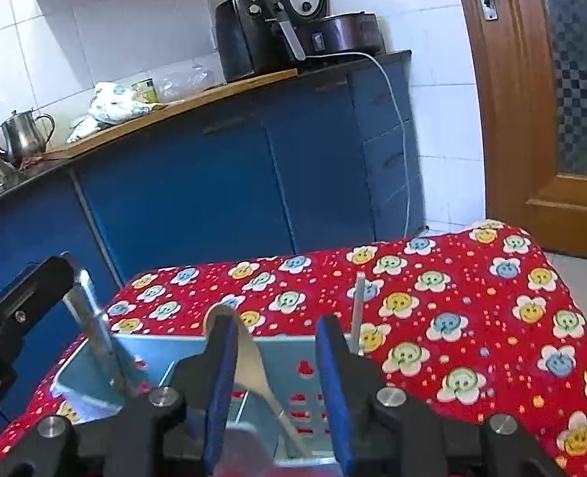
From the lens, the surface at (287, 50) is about 110 cm away.
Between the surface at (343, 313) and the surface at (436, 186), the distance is 130 cm.
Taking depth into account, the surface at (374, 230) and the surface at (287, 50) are 69 cm apart.
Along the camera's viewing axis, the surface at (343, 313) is 38 cm out.
